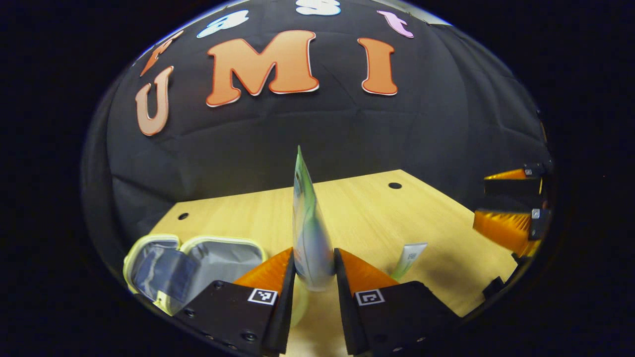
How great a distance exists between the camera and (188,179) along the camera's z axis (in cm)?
50.7

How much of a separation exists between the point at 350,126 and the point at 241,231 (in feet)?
1.73

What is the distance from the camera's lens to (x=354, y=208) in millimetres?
470

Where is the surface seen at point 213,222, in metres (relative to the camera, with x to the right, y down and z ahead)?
(-0.356, 0.165, 0.438)

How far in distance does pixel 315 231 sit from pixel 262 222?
1.280ft

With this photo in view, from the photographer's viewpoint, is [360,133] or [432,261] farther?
[360,133]

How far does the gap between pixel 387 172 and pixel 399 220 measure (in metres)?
0.34

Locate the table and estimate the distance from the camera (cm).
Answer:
[377,218], 41.1 cm

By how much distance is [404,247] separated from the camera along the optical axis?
0.18m

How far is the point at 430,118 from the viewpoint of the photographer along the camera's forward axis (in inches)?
19.87

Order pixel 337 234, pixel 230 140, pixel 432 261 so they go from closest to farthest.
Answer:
1. pixel 432 261
2. pixel 337 234
3. pixel 230 140

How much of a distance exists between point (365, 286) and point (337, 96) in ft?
1.78

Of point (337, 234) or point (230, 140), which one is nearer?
point (337, 234)

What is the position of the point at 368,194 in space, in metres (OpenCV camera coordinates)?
(0.182, 0.056, 0.531)

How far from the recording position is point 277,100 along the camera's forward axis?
432 millimetres

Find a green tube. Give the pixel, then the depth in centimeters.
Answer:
(308,223), 10.7 centimeters

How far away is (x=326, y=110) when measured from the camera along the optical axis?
474 mm

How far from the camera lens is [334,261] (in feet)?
0.39

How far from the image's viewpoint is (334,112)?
48.3cm
